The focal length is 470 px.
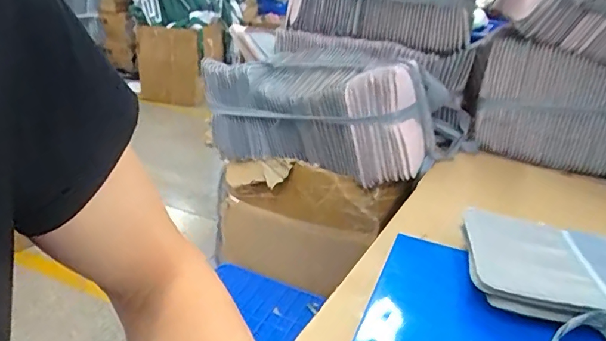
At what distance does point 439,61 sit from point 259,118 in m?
0.442

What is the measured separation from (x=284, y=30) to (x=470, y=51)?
0.477 meters

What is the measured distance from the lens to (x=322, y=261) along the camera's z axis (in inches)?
43.30

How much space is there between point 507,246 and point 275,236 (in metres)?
0.589

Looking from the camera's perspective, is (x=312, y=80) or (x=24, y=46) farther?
(x=312, y=80)

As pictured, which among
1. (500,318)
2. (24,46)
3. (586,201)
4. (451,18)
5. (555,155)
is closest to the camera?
(24,46)

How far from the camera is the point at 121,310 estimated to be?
1.177ft

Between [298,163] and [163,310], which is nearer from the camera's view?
[163,310]

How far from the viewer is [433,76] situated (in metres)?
1.110

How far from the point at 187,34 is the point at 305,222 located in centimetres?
186.0

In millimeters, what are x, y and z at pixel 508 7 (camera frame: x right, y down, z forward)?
(449, -356, 1028)

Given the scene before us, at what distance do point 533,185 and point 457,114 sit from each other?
0.772ft

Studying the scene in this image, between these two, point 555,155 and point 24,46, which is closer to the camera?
point 24,46

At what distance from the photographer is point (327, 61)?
106.1 centimetres

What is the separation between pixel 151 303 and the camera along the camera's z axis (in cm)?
32.9

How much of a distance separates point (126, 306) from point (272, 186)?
25.53 inches

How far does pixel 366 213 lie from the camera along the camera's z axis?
0.967m

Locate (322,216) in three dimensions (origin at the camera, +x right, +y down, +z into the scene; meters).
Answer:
(0.042, 0.098, 1.009)

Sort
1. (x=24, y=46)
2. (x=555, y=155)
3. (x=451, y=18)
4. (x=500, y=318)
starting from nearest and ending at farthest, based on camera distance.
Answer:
(x=24, y=46) < (x=500, y=318) < (x=451, y=18) < (x=555, y=155)

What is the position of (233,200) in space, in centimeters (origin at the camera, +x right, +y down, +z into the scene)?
(-16.3, 6.9, 110.4)

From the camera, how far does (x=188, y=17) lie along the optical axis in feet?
8.524

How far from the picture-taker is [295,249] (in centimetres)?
112.9

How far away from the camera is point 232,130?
1.024 metres
